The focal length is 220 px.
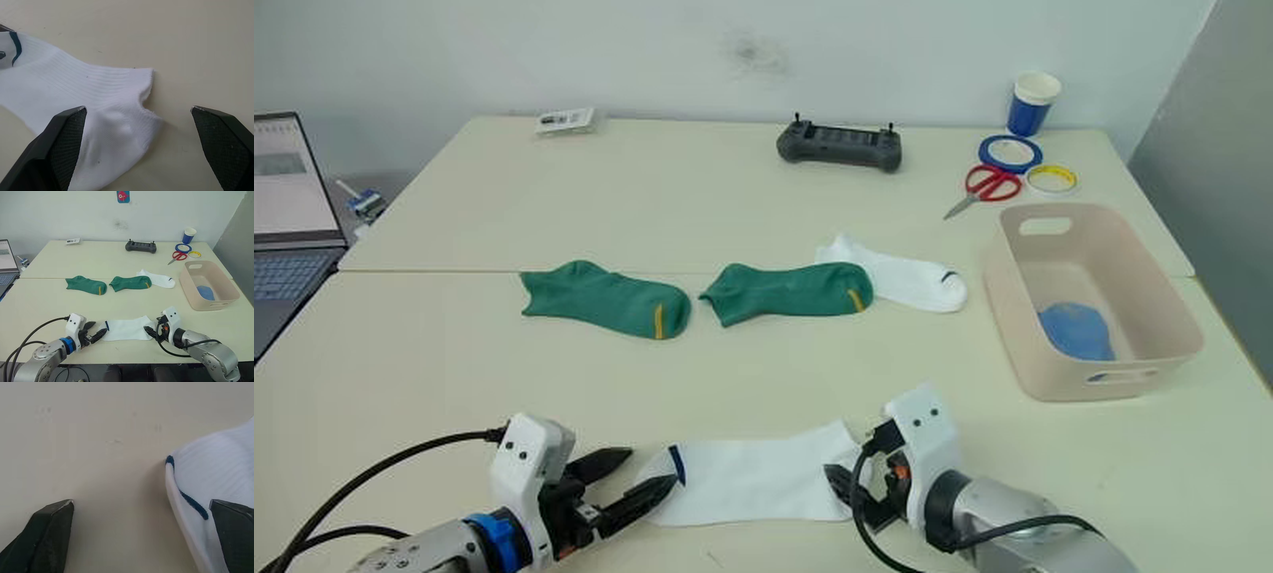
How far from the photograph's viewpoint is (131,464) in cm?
11.9

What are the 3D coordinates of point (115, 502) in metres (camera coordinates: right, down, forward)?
(-0.006, 0.013, 0.110)

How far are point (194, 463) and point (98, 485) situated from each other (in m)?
0.06

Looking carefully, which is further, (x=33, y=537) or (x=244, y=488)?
(x=244, y=488)

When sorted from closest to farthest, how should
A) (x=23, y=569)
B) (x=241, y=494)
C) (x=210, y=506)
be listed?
(x=23, y=569) < (x=210, y=506) < (x=241, y=494)

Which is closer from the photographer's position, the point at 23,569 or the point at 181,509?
the point at 23,569

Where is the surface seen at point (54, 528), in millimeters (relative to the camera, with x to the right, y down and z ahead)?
(-24, 17, 74)

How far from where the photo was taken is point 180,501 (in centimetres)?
10.3

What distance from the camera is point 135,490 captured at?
0.375ft

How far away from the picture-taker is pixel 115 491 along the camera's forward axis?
11.2cm

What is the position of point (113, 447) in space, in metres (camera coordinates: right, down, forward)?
(-0.007, -0.016, 0.121)

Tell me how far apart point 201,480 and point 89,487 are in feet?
0.20

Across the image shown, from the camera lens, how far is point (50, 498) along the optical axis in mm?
102

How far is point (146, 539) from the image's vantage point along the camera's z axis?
104 millimetres

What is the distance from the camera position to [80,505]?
0.10 meters

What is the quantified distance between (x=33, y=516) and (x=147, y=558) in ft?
0.18

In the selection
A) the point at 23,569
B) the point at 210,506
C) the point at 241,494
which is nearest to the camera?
the point at 23,569

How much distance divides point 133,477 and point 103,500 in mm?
20

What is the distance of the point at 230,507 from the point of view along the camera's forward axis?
0.278ft

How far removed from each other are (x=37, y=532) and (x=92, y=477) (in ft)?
0.17

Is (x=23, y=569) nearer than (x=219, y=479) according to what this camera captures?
Yes

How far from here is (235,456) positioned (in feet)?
0.46

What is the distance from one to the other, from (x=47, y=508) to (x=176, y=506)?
0.187 ft
